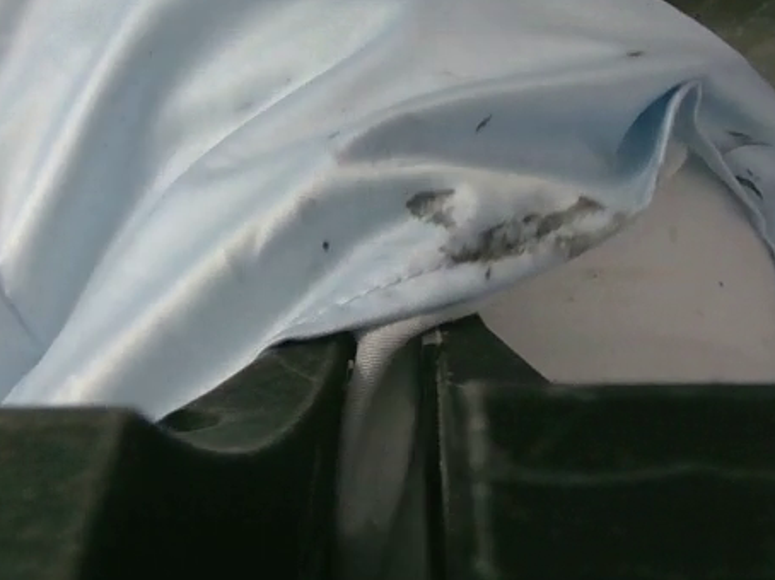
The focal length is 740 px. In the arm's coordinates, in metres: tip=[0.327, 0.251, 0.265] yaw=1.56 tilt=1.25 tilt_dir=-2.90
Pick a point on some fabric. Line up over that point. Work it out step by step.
Fabric: at (248, 101)
Where the gripper would land: (406, 283)
Error right in the image ≈ -0.030 m
Error up in the image ≈ 0.041 m
Image right, in the arm's axes = (cos(yaw), sin(yaw)) = (cos(1.56), sin(1.56)) = (0.011, 1.000)
Image up, in the arm's axes = (-sin(yaw), cos(yaw)) = (-1.000, 0.011)
Move = error right * image right + error up * image up = -0.030 * (0.011, 1.000) + 0.041 * (-1.000, 0.011) = (-0.041, -0.030) m
New position = tip + move = (0.327, 0.251) + (-0.041, -0.030) = (0.286, 0.221) m
Distance to move = sqrt((-0.041)^2 + (-0.030)^2) = 0.051 m
Lined up before the move (within 0.02 m)? 0.051 >= 0.02, so no
